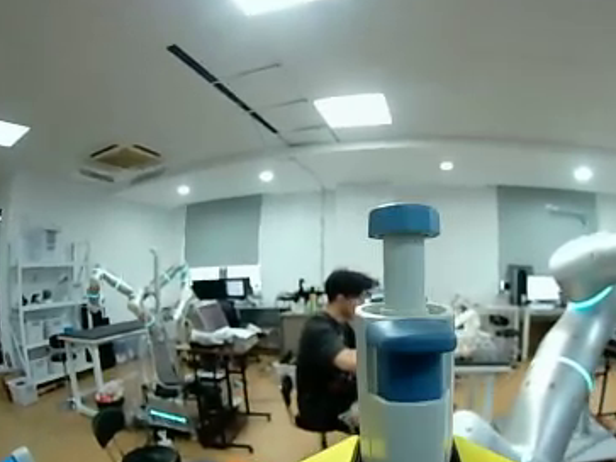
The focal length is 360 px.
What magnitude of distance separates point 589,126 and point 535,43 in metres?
1.488

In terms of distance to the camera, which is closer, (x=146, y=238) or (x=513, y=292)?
(x=513, y=292)

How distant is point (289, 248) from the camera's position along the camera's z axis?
5.577m

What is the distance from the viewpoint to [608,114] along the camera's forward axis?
223.0cm

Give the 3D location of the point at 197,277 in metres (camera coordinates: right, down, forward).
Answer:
(-1.890, 0.704, 5.899)

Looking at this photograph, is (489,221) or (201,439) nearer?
(201,439)

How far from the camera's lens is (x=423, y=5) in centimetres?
165.8

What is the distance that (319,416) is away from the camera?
1671mm

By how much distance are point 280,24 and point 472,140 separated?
95.06 inches

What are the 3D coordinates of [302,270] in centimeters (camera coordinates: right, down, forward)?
(-7.8, 60.0, 547.3)

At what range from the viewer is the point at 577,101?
2.206 metres

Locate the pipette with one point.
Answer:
(408, 439)

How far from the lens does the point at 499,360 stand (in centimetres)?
148.9

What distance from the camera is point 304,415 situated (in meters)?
1.723

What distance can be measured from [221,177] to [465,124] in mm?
3163

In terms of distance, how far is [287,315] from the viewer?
13.031 ft

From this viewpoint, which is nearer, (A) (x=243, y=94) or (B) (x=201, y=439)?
(B) (x=201, y=439)

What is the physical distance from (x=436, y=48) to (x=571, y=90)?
1155 millimetres
